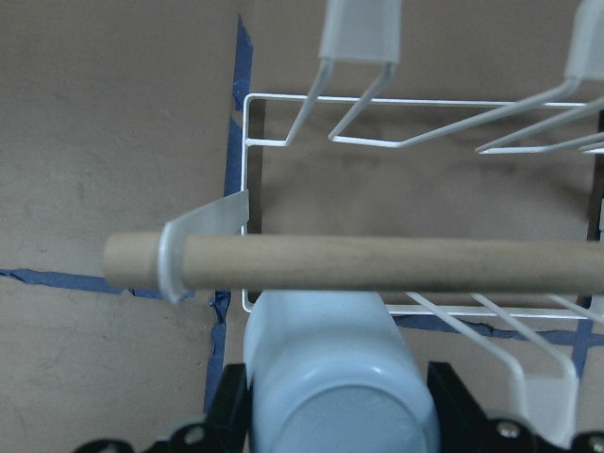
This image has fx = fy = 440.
How far off is the spot at <363, 20> from whoever took this picture? Answer in a sentence.
I'd say 11.1 centimeters.

10 centimeters: is the spot at <481, 70> farther than that from the camera? Return a boolean.
True

farther from camera: the spot at <562, 270> than the spot at <507, 123>? Return a boolean.
False

Estimate the distance that separates the spot at <363, 20> and the spot at <428, 191>. Answer in a sentence.
They're about 17.4 centimeters apart.

Kindly provide the distance between the spot at <481, 70> and the spot at <127, 427>. Tell me briefly.
Just about 32.2 centimeters.

depth of the spot at <127, 427>
Tell me briefly.
Depth: 29.2 centimeters.

